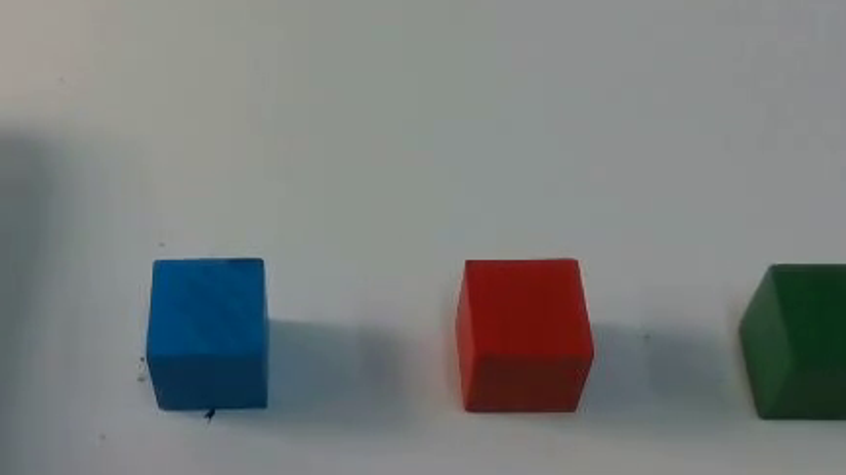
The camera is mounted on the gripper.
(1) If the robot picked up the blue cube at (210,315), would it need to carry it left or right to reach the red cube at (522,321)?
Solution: Right
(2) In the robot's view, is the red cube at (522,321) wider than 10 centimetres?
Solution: No
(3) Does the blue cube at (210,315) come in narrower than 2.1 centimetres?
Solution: No
